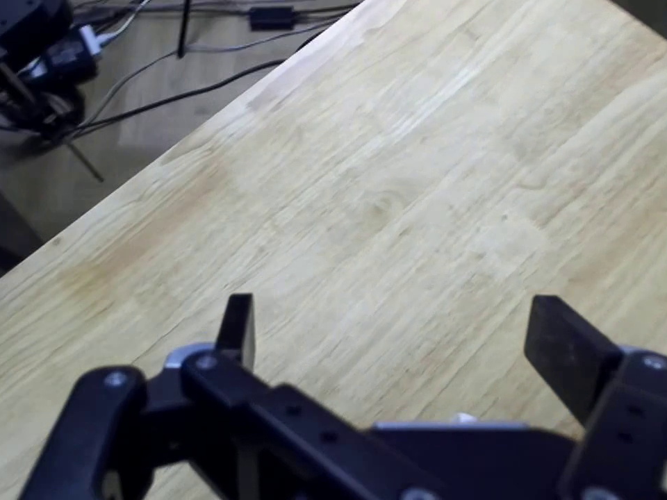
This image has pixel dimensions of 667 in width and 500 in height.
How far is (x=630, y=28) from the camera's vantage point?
514 millimetres

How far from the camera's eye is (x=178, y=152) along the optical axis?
1.541 feet

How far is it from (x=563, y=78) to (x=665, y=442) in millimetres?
479

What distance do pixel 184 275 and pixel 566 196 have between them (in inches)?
13.34

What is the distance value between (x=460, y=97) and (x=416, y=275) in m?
0.18

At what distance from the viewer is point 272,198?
1.495ft

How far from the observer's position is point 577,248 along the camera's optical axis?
44.4 centimetres

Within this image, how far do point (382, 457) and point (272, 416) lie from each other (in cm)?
2.2

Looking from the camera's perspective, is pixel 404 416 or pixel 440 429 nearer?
pixel 440 429

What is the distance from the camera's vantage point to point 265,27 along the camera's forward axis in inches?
52.83

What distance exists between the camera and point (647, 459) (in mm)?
82

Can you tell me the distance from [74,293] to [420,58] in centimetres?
38.7

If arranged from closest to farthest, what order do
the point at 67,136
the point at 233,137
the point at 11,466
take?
the point at 11,466 → the point at 233,137 → the point at 67,136

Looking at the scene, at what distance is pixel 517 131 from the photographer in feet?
1.57

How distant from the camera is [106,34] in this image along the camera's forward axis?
4.397ft

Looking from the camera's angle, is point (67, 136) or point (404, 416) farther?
point (67, 136)

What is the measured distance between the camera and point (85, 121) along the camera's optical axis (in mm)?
1256

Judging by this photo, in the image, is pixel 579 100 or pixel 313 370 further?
pixel 579 100

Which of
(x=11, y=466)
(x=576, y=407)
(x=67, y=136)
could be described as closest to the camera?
(x=576, y=407)

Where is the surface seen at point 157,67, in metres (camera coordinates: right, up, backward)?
(-0.462, 0.478, -1.308)

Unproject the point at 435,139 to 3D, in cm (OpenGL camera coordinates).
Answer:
(9.3, 10.1, -47.5)

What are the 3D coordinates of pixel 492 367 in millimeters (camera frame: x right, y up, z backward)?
(125, -93, -413)

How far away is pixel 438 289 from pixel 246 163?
0.20 meters
